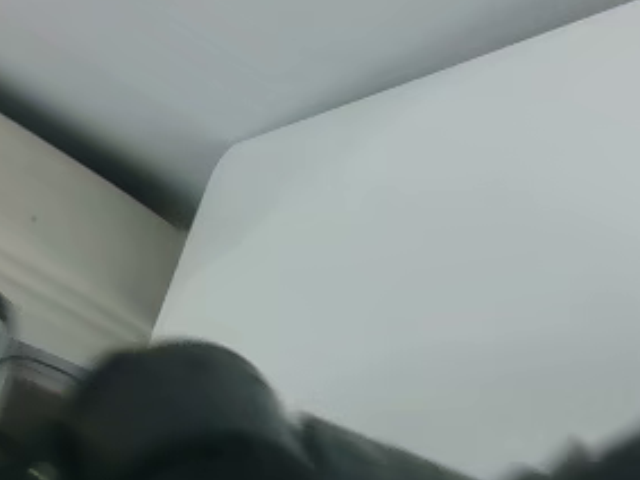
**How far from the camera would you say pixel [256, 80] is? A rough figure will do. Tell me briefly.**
About 100 centimeters from the camera.

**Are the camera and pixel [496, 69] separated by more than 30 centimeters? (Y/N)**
Y

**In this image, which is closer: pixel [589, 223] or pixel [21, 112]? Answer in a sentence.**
It's pixel [589, 223].

